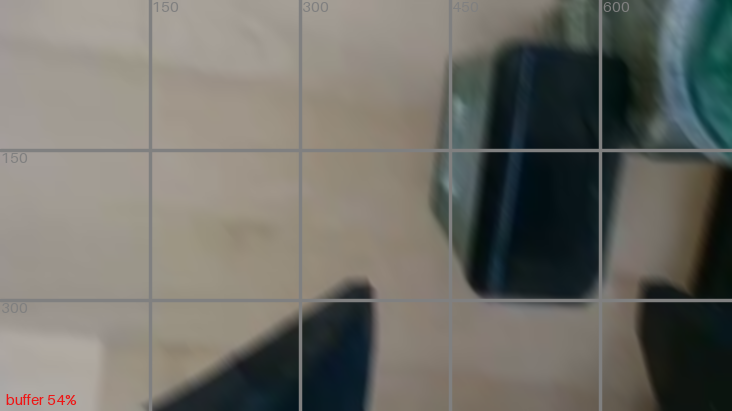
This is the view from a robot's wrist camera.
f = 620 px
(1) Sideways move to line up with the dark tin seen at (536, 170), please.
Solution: right: 0.6 cm
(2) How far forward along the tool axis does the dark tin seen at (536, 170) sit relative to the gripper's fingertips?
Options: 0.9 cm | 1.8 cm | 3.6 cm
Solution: 3.6 cm
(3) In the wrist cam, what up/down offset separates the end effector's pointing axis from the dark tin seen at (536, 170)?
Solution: up: 1.4 cm
